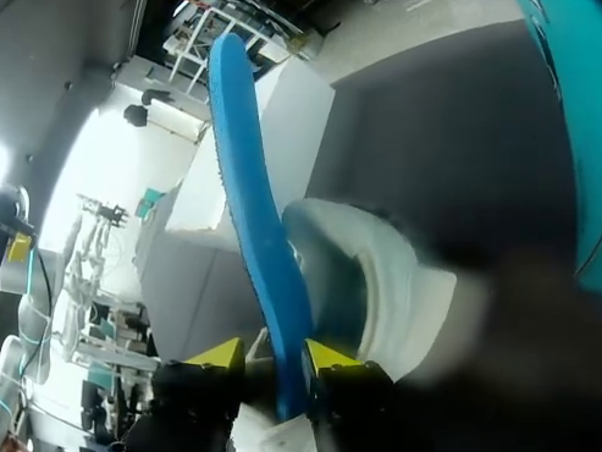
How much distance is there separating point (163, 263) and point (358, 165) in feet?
3.16

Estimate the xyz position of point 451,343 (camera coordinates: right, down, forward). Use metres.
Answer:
(0.105, 0.077, 0.141)

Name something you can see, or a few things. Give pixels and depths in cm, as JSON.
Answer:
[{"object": "blue insole", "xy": [254, 231], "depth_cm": 10.1}]

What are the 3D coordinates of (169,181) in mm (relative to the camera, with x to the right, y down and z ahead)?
(-2367, -850, 4207)

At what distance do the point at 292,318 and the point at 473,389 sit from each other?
0.13m

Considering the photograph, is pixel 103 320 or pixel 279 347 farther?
pixel 103 320

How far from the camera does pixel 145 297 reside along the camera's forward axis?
1.11m

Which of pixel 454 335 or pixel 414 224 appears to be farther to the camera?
pixel 414 224

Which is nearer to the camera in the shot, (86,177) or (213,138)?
(213,138)

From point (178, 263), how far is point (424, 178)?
746 millimetres

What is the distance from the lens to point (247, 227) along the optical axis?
0.10 m

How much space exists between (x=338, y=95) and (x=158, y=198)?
2.72 metres

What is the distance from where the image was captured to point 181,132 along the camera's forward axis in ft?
14.03

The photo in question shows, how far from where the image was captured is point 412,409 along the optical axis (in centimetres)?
13.7

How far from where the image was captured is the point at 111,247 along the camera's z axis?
3.33 metres

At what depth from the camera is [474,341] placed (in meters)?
0.13

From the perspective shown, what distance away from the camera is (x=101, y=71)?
3.15 metres

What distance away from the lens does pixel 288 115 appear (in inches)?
12.94
